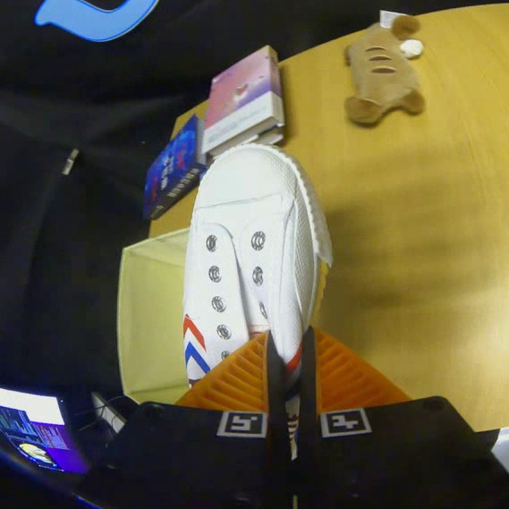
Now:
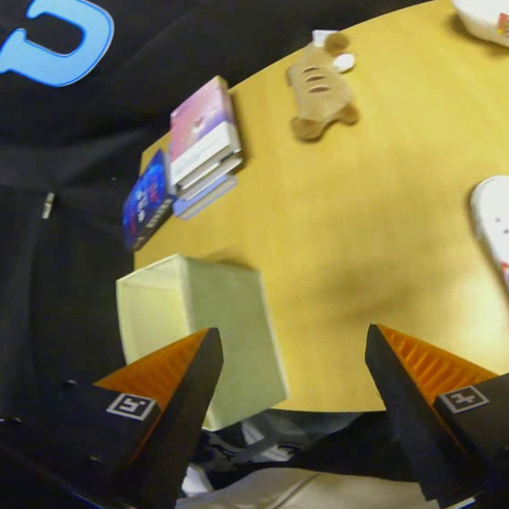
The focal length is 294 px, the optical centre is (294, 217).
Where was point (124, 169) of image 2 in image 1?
[155, 133]
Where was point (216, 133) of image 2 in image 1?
[260, 104]
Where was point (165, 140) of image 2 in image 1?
[202, 107]
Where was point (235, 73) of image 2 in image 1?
[285, 49]
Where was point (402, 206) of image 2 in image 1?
[460, 212]
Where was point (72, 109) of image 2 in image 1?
[109, 66]
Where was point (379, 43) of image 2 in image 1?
[450, 35]
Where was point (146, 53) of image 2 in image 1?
[195, 14]
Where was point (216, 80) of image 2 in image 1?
[266, 50]
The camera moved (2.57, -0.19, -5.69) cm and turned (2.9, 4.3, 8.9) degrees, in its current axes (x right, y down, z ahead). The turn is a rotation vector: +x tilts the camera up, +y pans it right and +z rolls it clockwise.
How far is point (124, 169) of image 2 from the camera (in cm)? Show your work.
Match in image 1: (155, 133)
Lens distortion: too large to triangulate
Estimated depth ~ 104.1 cm
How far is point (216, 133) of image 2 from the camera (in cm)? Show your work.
Match in image 1: (260, 104)
Lens distortion: too large to triangulate
Estimated depth ~ 50.2 cm
